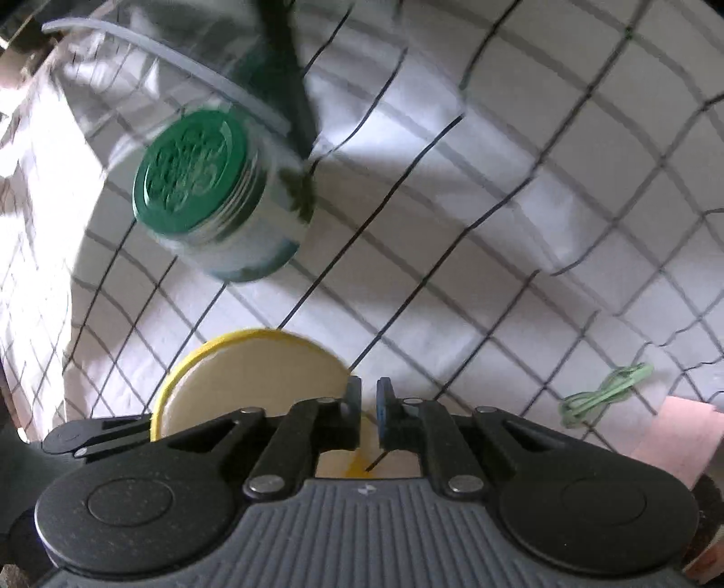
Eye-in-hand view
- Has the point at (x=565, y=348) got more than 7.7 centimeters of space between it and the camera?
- yes
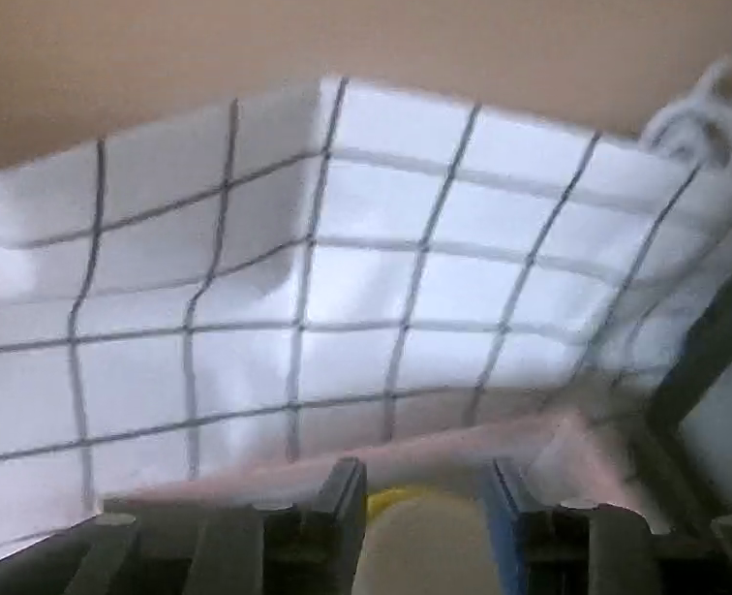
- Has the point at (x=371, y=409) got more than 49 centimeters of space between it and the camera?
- no
